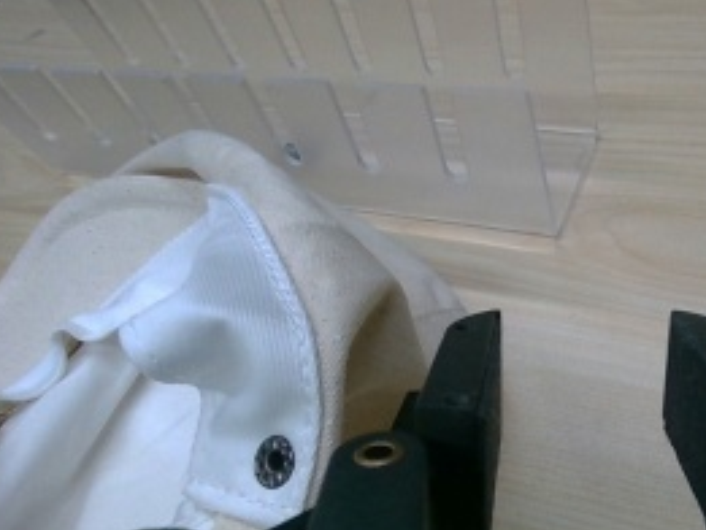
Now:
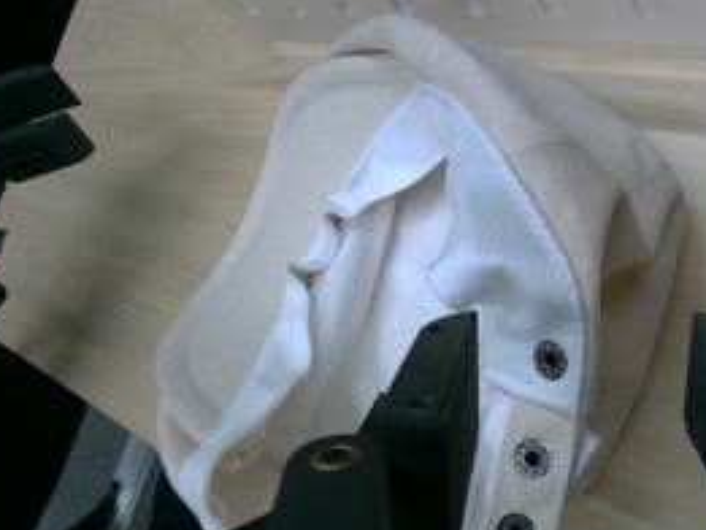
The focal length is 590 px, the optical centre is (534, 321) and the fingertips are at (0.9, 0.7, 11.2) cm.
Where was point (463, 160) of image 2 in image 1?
[218, 231]
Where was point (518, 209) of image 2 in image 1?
[264, 274]
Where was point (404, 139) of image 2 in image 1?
[182, 261]
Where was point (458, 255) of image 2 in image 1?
[172, 304]
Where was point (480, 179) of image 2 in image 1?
[229, 245]
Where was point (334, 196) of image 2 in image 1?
[77, 317]
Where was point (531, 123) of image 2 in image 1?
[306, 208]
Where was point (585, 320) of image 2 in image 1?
[322, 401]
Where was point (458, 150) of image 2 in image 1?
[217, 226]
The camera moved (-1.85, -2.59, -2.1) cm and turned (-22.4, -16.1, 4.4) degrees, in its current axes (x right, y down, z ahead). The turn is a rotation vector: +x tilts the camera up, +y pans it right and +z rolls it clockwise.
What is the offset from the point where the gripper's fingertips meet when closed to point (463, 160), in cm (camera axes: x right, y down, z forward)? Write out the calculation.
In image 1: (218, 231)
Lens distortion: small
With the camera's turn undone = (218, 231) rotated by (22.4, 16.1, -4.4) degrees = (367, 11)
Parallax in y = 11 - 160 = -149 px
Pixels from centre = 11 - 321 = -310 px
Depth = (focal length × move down - pixels from centre × move ahead) / parallax = (590 × (-2.59) - (-310) × (-2.1)) / (-149) = (-1528.1 - 651) / (-149) = -2179.1 / (-149) = 14.6 cm
Right of the camera = (x - centre x) × depth / focal length = (463 - 534) × 14.6 / 590 = -1.8 cm
Down from the camera = (y - centre y) × depth / focal length = (160 - 321) × 14.6 / 590 = -4.0 cm
From the fingertips = (right, down, depth) - fingertips = (-1.8, -4.0, 14.6) - (0.9, 0.7, 11.2) = (-2.7, -4.7, 3.4) cm
Between the fingers? no
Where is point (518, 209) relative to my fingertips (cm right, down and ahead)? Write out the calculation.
In image 1: (264, 274)
Lens distortion: small
With the camera's turn undone = (264, 274) rotated by (22.4, 16.1, -4.4) degrees = (418, 52)
Parallax in y = 52 - 209 = -157 px
Pixels from centre = 52 - 321 = -269 px
Depth = (focal length × move down - pixels from centre × move ahead) / parallax = (590 × (-2.59) - (-269) × (-2.1)) / (-157) = (-1528.1 - 564.9) / (-157) = -2093 / (-157) = 13.3 cm
Right of the camera = (x - centre x) × depth / focal length = (518 - 534) × 13.3 / 590 = -0.4 cm
Down from the camera = (y - centre y) × depth / focal length = (209 - 321) × 13.3 / 590 = -2.5 cm
From the fingertips = (right, down, depth) - fingertips = (-0.4, -2.5, 13.3) - (0.9, 0.7, 11.2) = (-1.3, -3.2, 2.1) cm
Between the fingers? no
